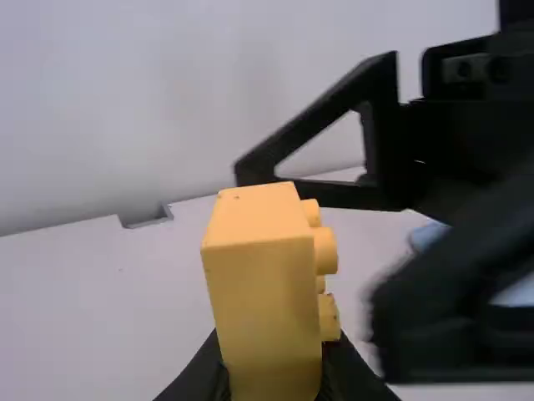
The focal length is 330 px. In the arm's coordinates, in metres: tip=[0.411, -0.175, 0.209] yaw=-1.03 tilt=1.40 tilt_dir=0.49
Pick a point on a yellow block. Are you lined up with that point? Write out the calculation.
Yellow block: at (263, 292)
Spot straight below the gripper: (275, 322)
Offset right in the picture ≈ -0.012 m
Offset up in the picture ≈ -0.020 m (measured parallel to the ground, though from here the point appears above the landing spot)
Picture right, in the arm's axes = (cos(yaw), sin(yaw)) = (cos(-1.03), sin(-1.03)) = (0.515, -0.857)
Picture up, in the arm's axes = (-sin(yaw), cos(yaw)) = (0.857, 0.515)
Move = offset right × picture right + offset up × picture up = -0.012 × (0.515, -0.857) + (-0.020) × (0.857, 0.515) = (-0.023, 0.000) m
Goal = tip + move = (0.411, -0.175) + (-0.023, 0.000) = (0.388, -0.175) m
Distance to move = √((-0.023)² + 0.000²) = 0.023 m
Lined up (within 0.02 m)? 0.023 ≥ 0.02, so no
